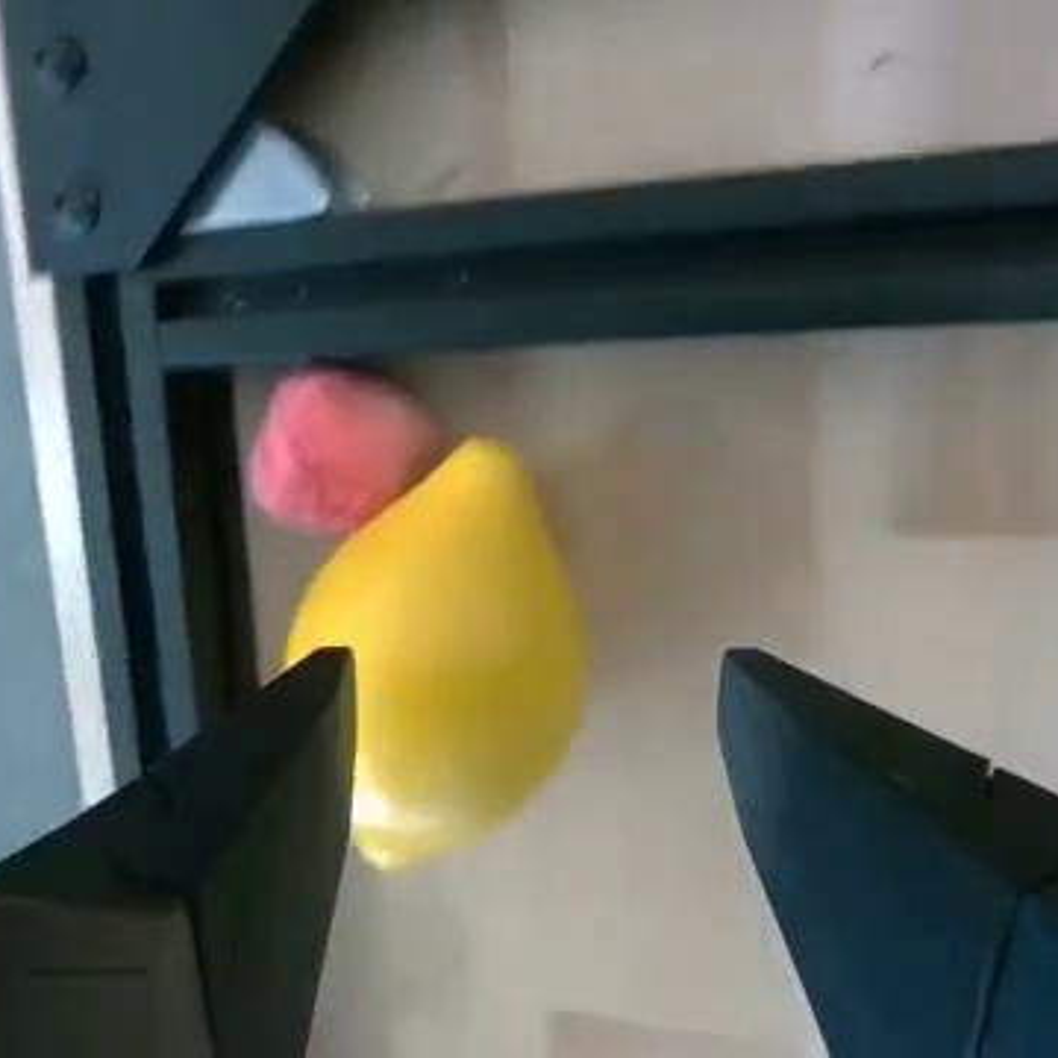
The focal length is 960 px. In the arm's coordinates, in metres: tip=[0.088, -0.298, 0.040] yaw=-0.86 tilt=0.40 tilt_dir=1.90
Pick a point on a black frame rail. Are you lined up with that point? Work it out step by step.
Black frame rail: at (771, 248)
Going straight down, the gripper lands at: (646, 592)
Offset right in the picture ≈ 0.017 m
Offset up in the picture ≈ 0.050 m
Picture right, in the arm's axes = (cos(yaw), sin(yaw)) = (cos(-0.86), sin(-0.86)) = (0.652, -0.758)
Picture up, in the arm's axes = (-sin(yaw), cos(yaw)) = (0.758, 0.652)
Move = offset right × picture right + offset up × picture up = 0.017 × (0.652, -0.758) + 0.050 × (0.758, 0.652) = (0.049, 0.020) m
New position = tip + move = (0.088, -0.298) + (0.049, 0.020) = (0.137, -0.278) m
Distance to move = √(0.049² + 0.020²) = 0.053 m
Lined up (within 0.02 m)? 0.053 ≥ 0.02, so no
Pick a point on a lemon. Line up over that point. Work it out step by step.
Lemon: at (451, 662)
Going straight down, the gripper lands at: (646, 592)
Offset right in the picture ≈ -0.019 m
Offset up in the picture ≈ -0.002 m
Picture right, in the arm's axes = (cos(yaw), sin(yaw)) = (cos(-0.86), sin(-0.86)) = (0.652, -0.758)
Picture up, in the arm's axes = (-sin(yaw), cos(yaw)) = (0.758, 0.652)
Move = offset right × picture right + offset up × picture up = -0.019 × (0.652, -0.758) + (-0.002) × (0.758, 0.652) = (-0.014, 0.013) m
New position = tip + move = (0.088, -0.298) + (-0.014, 0.013) = (0.074, -0.285) m
Distance to move = √((-0.014)² + 0.013²) = 0.019 m
Lined up already (within 0.02 m)? 0.019 < 0.02, so yes
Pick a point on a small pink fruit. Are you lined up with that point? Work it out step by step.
Small pink fruit: at (336, 451)
Going straight down, the gripper lands at: (646, 592)
Offset right in the picture ≈ -0.041 m
Offset up in the picture ≈ 0.022 m
Picture right, in the arm's axes = (cos(yaw), sin(yaw)) = (cos(-0.86), sin(-0.86)) = (0.652, -0.758)
Picture up, in the arm's axes = (-sin(yaw), cos(yaw)) = (0.758, 0.652)
Move = offset right × picture right + offset up × picture up = -0.041 × (0.652, -0.758) + 0.022 × (0.758, 0.652) = (-0.010, 0.045) m
New position = tip + move = (0.088, -0.298) + (-0.010, 0.045) = (0.078, -0.253) m
Distance to move = √((-0.010)² + 0.045²) = 0.046 m
Lined up (within 0.02 m)? 0.046 ≥ 0.02, so no
